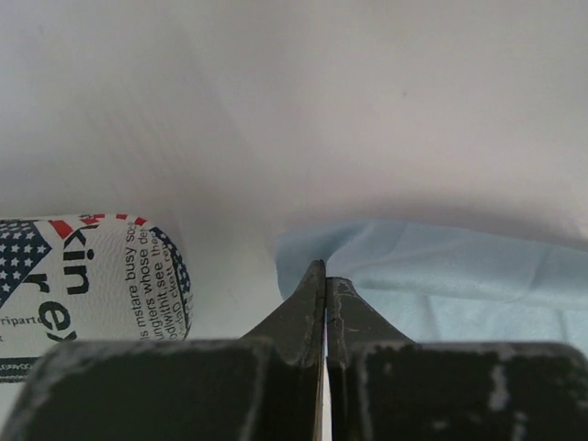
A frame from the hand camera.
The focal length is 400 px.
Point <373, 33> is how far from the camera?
Roughly 13.9 cm.
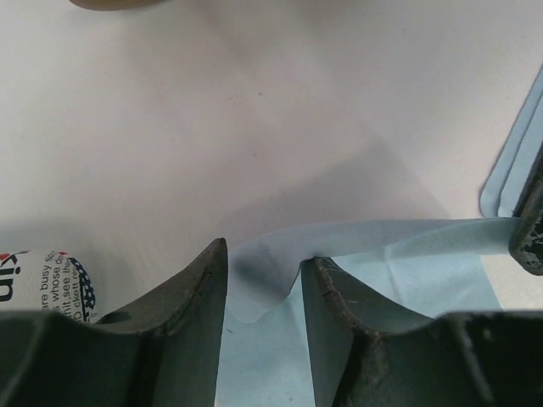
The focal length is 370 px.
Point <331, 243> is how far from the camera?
Roughly 15.3 cm.
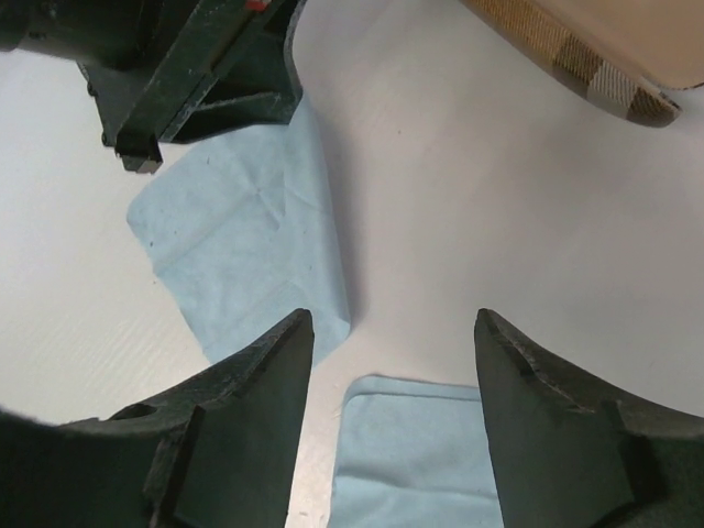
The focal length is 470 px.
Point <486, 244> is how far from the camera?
Roughly 21.0 cm.
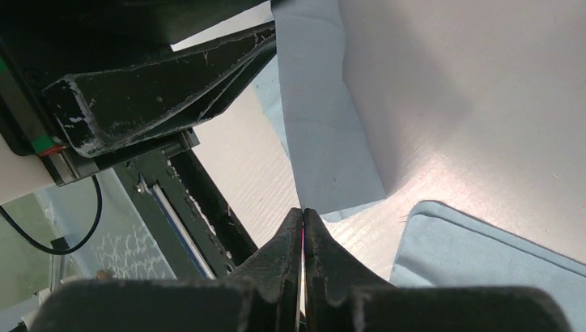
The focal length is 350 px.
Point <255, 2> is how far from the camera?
Roughly 16.9 cm.
